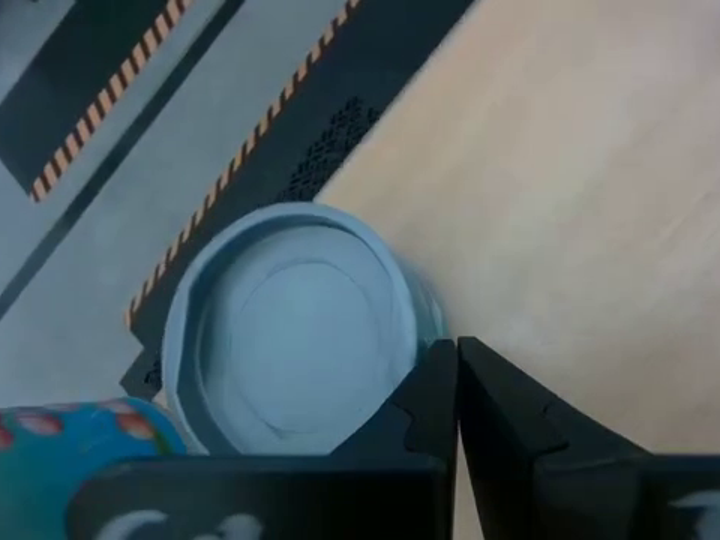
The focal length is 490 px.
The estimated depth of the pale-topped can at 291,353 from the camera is five inches.
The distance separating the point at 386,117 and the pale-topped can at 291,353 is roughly three inches.
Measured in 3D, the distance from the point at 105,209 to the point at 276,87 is twenty-six inches.
